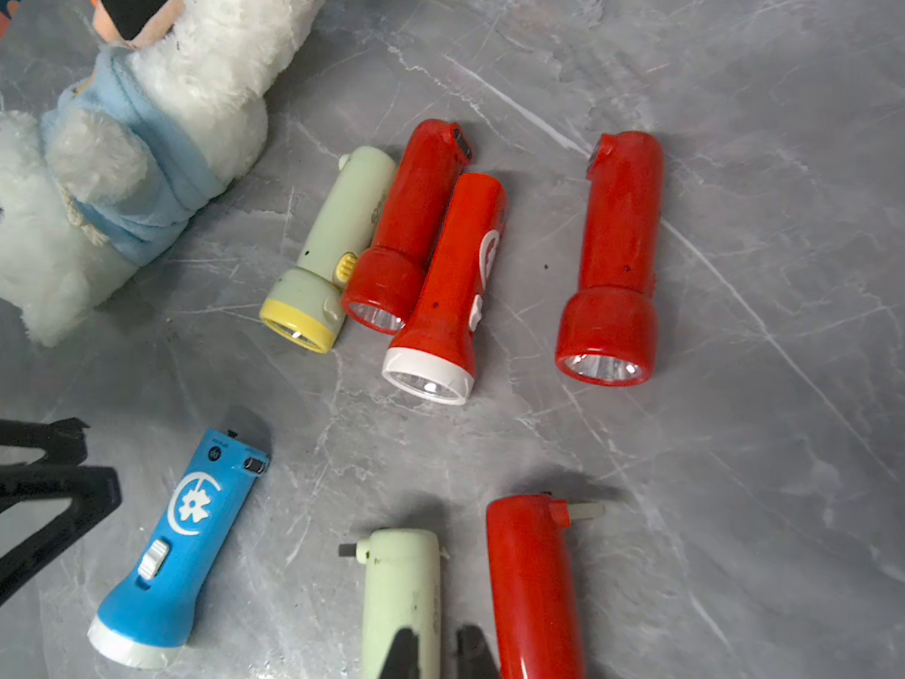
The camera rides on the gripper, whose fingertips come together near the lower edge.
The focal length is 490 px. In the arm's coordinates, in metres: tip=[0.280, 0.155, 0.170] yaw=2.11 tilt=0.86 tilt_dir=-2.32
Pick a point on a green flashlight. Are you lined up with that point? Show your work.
Green flashlight: pixel (402, 592)
Spot straight below the gripper: (518, 610)
Offset right in the image ≈ -0.053 m
Offset up in the image ≈ 0.005 m
Image right, in the arm's axes = (cos(yaw), sin(yaw)) = (cos(2.11), sin(2.11)) = (-0.513, 0.858)
Image up, in the arm's axes = (-sin(yaw), cos(yaw)) = (-0.858, -0.513)
Move = offset right × image right + offset up × image up = -0.053 × (-0.513, 0.858) + 0.005 × (-0.858, -0.513) = (0.023, -0.048) m
Target = tip + move = (0.280, 0.155) + (0.023, -0.048) = (0.303, 0.107) m
Length of the move = √(0.023² + (-0.048)²) = 0.053 m
Lined up (within 0.02 m)? 0.053 ≥ 0.02, so no
